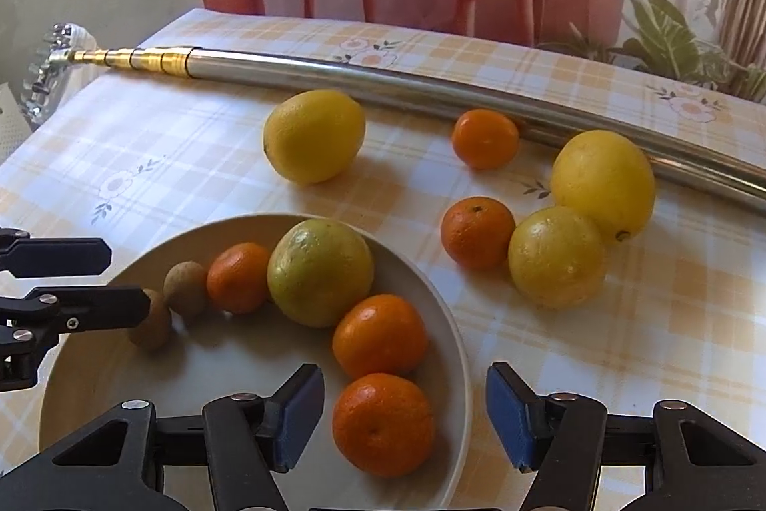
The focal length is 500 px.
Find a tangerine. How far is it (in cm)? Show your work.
Location: (381, 418)
Endpoints: (332, 425), (434, 425)
Size in pixels = 434 - 332 = 102 px
True size ≈ 3.7 cm
Depth = focal length · true size / size in pixels = 500 · 3.7 / 102 = 18.1 cm
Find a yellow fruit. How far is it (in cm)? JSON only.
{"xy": [600, 177], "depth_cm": 22.2}
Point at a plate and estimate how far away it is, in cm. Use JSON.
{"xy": [211, 357], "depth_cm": 22.4}
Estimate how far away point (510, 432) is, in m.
0.108
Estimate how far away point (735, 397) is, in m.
0.189
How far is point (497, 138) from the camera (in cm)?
28.1
